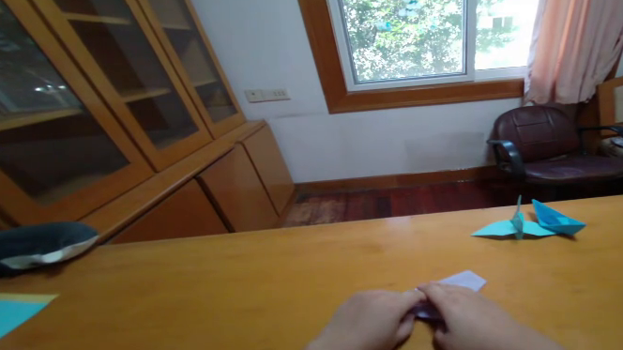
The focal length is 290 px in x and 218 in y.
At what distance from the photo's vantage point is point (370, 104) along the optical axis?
66.85 inches

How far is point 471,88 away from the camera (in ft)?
5.046

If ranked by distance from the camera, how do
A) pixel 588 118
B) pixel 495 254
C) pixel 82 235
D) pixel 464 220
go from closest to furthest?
pixel 495 254 → pixel 464 220 → pixel 82 235 → pixel 588 118

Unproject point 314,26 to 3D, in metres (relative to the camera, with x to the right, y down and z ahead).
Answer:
(0.016, -0.993, 1.470)

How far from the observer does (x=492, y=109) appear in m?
1.548

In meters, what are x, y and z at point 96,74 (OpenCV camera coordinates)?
(-0.594, -0.388, 1.024)

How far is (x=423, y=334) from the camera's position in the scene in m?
0.367

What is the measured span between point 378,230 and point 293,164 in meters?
1.525

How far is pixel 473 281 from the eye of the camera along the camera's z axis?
1.344 feet

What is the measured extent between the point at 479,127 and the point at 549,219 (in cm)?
137.9

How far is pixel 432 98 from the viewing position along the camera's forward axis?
1.610m

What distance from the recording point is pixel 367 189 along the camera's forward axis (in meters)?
1.991

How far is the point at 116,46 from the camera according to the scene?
5.841 feet

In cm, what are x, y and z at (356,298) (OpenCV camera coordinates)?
(5.7, 20.4, 37.5)

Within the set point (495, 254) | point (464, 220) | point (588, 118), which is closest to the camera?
point (495, 254)

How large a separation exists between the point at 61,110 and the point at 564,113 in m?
2.157

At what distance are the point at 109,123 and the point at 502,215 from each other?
113.7cm

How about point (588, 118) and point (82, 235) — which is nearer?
point (82, 235)

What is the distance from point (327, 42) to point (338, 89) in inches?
11.91

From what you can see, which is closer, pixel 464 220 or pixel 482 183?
pixel 464 220

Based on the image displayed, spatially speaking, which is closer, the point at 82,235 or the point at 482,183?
the point at 82,235

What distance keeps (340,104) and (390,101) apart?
0.302m

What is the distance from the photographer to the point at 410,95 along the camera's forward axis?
64.30 inches
